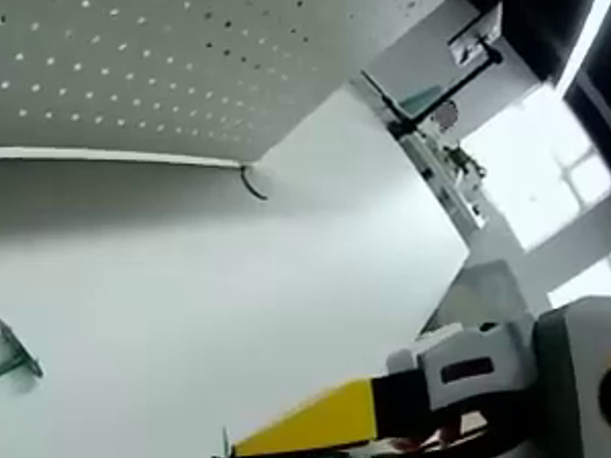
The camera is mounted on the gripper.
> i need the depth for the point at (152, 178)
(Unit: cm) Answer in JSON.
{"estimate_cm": 43.0}
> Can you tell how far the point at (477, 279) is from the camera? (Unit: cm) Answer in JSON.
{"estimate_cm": 143.7}
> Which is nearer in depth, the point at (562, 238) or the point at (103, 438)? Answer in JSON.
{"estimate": "point at (103, 438)"}
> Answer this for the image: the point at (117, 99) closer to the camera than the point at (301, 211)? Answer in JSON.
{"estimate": true}
